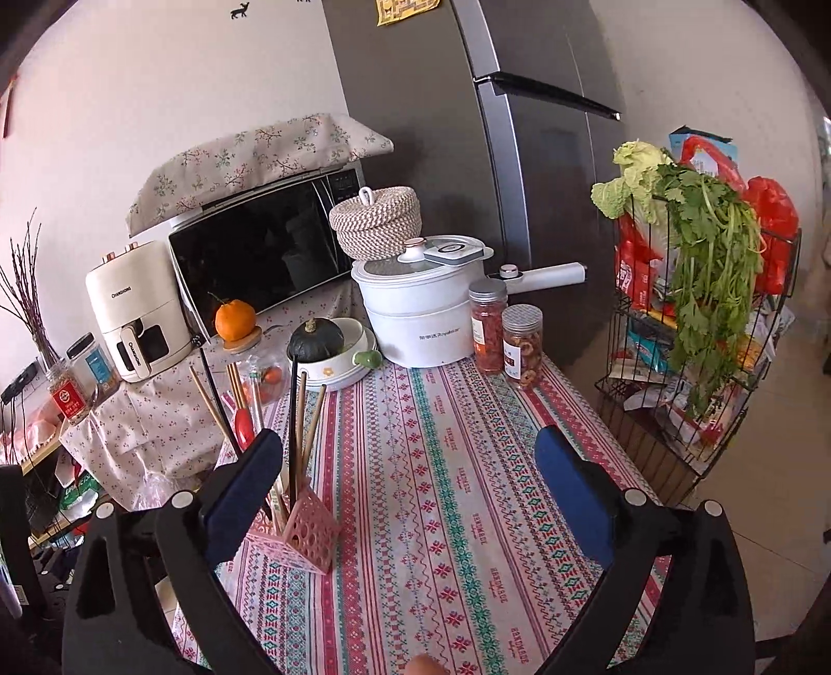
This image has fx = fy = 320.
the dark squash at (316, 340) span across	10 cm
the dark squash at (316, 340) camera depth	53 cm
